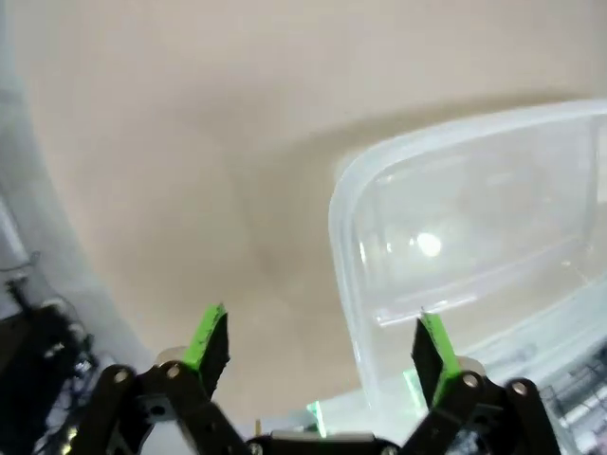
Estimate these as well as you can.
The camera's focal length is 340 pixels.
**Question:** Would the spot at pixel [93, 430] be more than 4 centimeters from the camera in this shot?
**Answer:** Yes

**Question:** Is it the spot at pixel [489, 221] or the spot at pixel [64, 107] that's closer to the camera?
**Answer:** spot at pixel [64, 107]

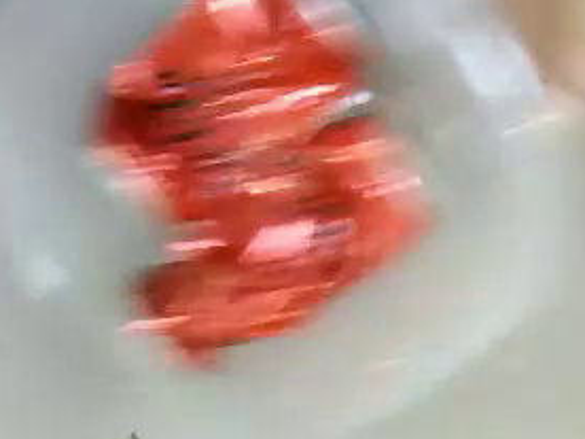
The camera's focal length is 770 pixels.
**Question:** Would the spot at pixel [482, 429] be more than 81 centimeters from the camera in this shot?
**Answer:** No

